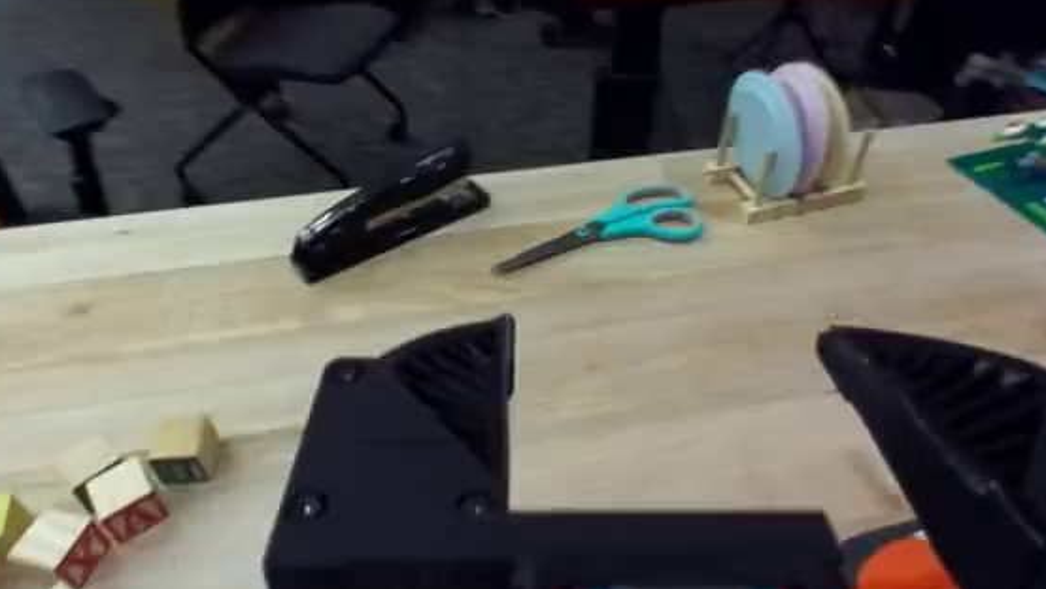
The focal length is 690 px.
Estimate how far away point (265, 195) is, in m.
1.951
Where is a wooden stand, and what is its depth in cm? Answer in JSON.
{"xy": [761, 210], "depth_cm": 58.2}
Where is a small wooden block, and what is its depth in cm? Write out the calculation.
Position in the image: (184, 457)
Opposite edges: (182, 419), (187, 483)
Size in the image = sqrt((187 - 182)^2 + (483 - 419)^2) = 64 px
Physical size ≈ 3.9 cm
Depth = focal length * physical size / size in the image = 690 * 3.9 / 64 = 42.0 cm
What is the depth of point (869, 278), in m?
0.537
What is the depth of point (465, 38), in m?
2.615
